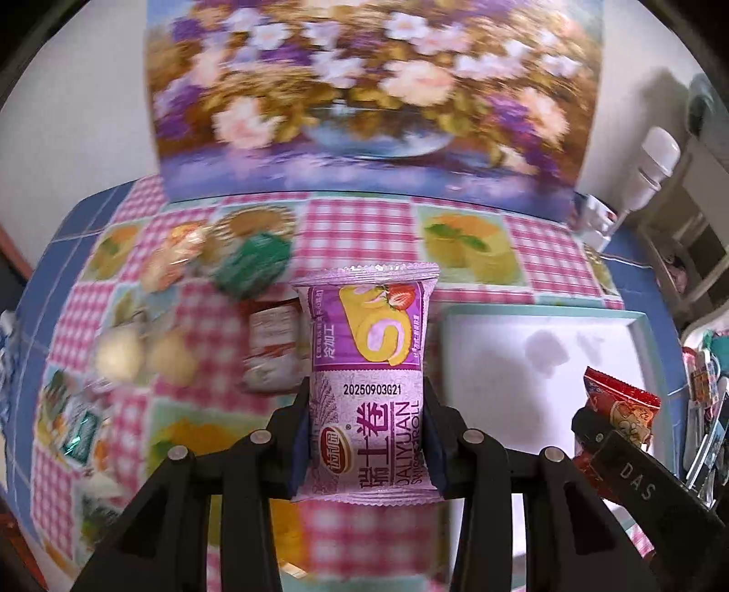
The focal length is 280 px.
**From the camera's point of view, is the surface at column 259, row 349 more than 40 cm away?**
Nope.

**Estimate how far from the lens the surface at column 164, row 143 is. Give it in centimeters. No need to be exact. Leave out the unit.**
26

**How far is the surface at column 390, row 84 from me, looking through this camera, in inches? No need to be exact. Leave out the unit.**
9

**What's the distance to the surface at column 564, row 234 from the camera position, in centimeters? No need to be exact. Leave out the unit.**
31

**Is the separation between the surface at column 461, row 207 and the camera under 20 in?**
Yep.

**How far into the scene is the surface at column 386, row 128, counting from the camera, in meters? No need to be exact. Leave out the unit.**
0.26

